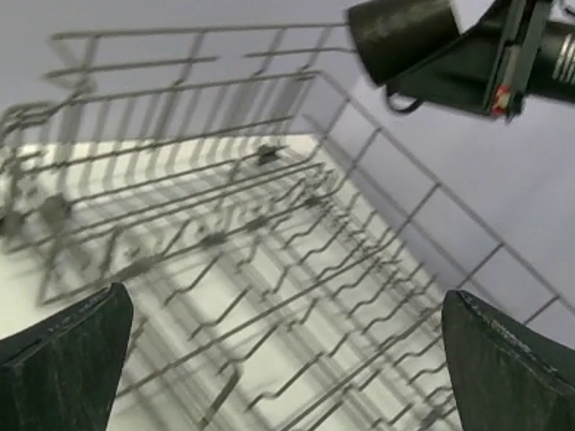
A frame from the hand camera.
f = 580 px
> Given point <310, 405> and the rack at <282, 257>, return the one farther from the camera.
the rack at <282, 257>
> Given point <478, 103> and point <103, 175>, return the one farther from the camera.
point <103, 175>
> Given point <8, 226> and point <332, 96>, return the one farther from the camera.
point <332, 96>
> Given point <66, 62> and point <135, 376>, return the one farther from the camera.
point <66, 62>
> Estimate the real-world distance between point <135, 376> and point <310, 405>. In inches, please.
7.2 inches
